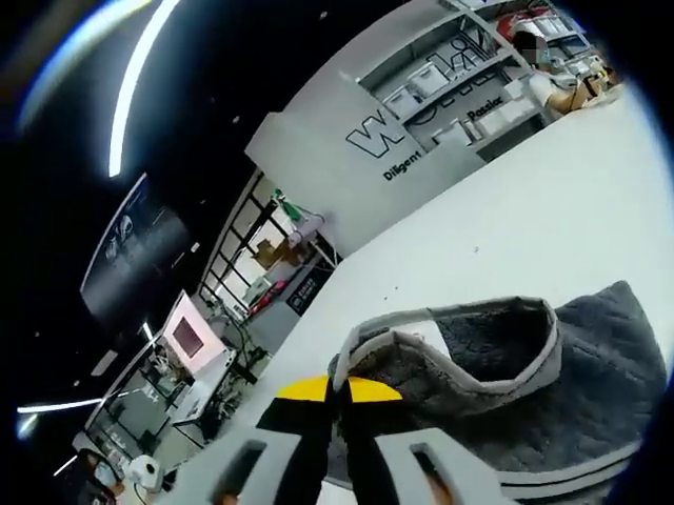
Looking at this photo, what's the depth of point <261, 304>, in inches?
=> 98.4 inches
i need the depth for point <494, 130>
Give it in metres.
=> 1.294 metres
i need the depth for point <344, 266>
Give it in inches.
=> 44.1 inches
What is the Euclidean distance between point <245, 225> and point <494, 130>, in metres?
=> 4.483 metres
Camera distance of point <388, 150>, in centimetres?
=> 224.4 centimetres
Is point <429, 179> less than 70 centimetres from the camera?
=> No
